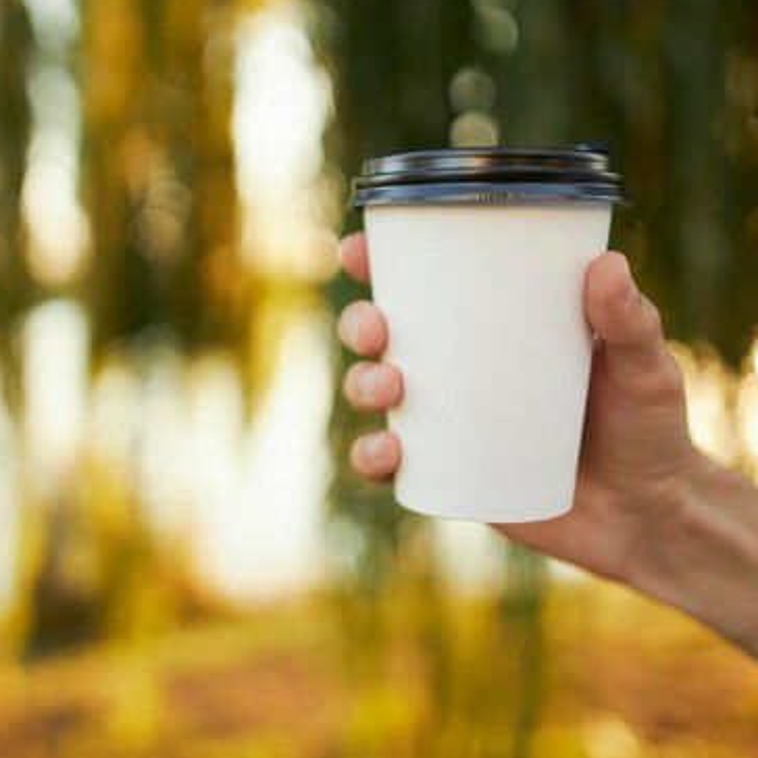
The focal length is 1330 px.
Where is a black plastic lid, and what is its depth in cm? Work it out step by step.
Position in the image: (490, 175)
Edges: (352, 182), (615, 173)
Apparent size = √((615 − 352)² + (182 − 173)²) = 263 px
Physical size ≈ 8.7 cm
Distance = focal length × physical size ÷ apparent size = 1330 × 8.7 ÷ 263 = 44.0 cm
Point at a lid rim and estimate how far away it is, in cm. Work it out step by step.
Position in the image: (488, 194)
Edges: (352, 196), (623, 194)
Apparent size = √((623 − 352)² + (196 − 194)²) = 271 px
Physical size ≈ 9.0 cm
Distance = focal length × physical size ÷ apparent size = 1330 × 9.0 ÷ 271 = 44.2 cm
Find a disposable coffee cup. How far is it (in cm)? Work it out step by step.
Position in the image: (486, 321)
Edges: (486, 150), (490, 521)
Apparent size = √((490 − 486)² + (521 − 150)²) = 371 px
Physical size ≈ 12.9 cm
Distance = focal length × physical size ÷ apparent size = 1330 × 12.9 ÷ 371 = 46.2 cm
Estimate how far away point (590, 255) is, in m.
0.464
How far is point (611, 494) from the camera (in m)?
0.562
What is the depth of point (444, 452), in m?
0.475
